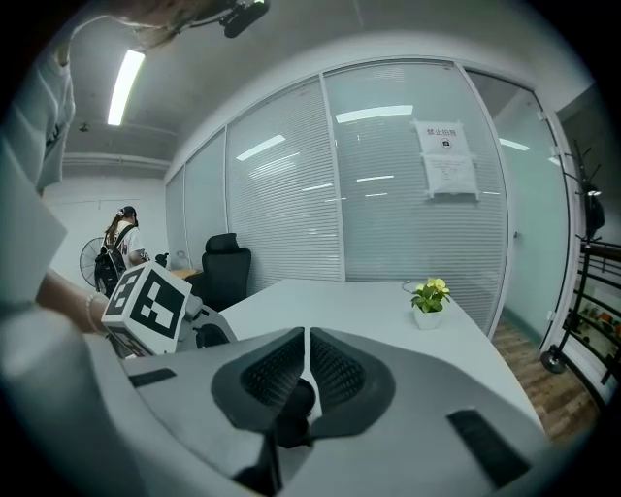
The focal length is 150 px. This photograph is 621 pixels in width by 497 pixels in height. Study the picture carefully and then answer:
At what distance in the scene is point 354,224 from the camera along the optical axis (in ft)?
2.723

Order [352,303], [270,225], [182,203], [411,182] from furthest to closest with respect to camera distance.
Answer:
[182,203] > [270,225] > [411,182] > [352,303]

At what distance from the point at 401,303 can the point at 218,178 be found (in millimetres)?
1737

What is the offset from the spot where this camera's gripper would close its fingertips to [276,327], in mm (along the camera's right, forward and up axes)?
(-113, 358, -206)

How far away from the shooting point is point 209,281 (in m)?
1.093

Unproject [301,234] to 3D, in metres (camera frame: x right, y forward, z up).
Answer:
(-0.064, 0.957, 0.117)

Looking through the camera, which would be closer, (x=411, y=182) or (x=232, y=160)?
(x=411, y=182)

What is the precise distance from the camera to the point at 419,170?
2.090 feet

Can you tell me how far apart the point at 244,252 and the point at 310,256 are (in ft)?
1.778

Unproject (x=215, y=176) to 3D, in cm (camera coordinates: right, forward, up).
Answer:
(-96.3, 123.8, 77.1)

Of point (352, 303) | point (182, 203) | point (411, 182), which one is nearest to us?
point (352, 303)

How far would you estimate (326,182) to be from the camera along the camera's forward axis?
84.3 cm

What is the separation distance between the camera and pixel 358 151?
0.750m

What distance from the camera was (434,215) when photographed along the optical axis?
0.648m

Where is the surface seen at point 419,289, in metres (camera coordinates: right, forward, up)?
(0.333, 0.383, -0.115)

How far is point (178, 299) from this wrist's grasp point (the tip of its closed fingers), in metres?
0.138

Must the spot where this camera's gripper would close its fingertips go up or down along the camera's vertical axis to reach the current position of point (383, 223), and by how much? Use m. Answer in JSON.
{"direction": "up", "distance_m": 0.213}

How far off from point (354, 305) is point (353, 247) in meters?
0.379

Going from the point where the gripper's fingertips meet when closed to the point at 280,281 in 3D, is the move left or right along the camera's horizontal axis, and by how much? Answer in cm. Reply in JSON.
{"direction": "left", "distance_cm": 19.7}

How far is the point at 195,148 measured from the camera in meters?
1.358

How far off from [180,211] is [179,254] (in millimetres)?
673

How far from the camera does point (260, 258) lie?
1.127 metres

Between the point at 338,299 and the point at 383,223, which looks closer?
the point at 338,299

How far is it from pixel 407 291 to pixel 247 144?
156.2cm

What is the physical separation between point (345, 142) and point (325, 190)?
0.338m

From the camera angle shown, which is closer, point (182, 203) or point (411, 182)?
point (411, 182)

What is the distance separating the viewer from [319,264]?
3.064ft
